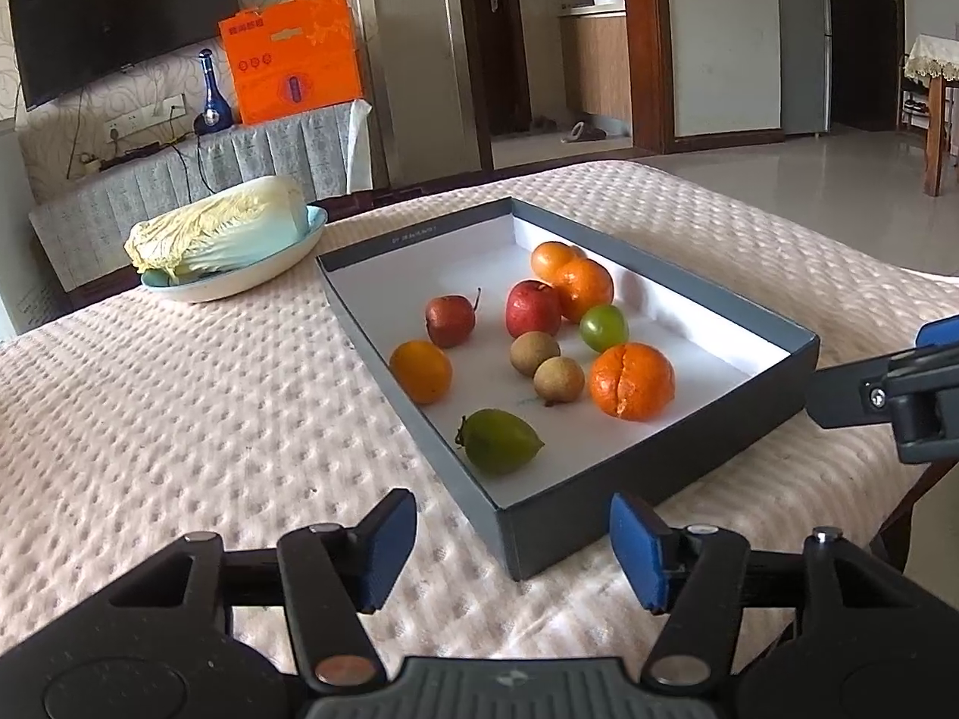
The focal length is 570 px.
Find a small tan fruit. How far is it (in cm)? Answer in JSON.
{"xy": [535, 348], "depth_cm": 29.9}
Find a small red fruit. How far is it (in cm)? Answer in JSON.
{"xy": [535, 310], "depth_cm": 32.6}
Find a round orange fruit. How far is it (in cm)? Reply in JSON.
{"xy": [631, 382], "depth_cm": 25.6}
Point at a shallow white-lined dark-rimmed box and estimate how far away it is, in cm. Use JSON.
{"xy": [741, 361], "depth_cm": 29.5}
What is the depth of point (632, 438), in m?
0.26
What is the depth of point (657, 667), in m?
0.06
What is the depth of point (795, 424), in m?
0.25
